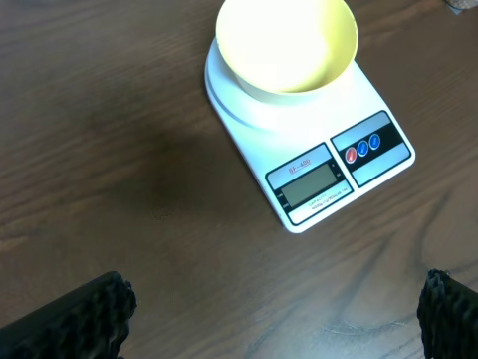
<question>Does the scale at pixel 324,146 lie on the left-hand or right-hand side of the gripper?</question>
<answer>right</answer>
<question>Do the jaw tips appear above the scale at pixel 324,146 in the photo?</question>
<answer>no</answer>
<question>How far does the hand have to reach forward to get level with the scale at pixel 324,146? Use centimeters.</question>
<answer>approximately 22.1cm</answer>
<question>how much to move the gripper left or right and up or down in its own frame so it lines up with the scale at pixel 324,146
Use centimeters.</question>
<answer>right 4.2cm / down 3.5cm</answer>
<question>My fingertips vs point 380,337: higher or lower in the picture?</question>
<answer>higher</answer>
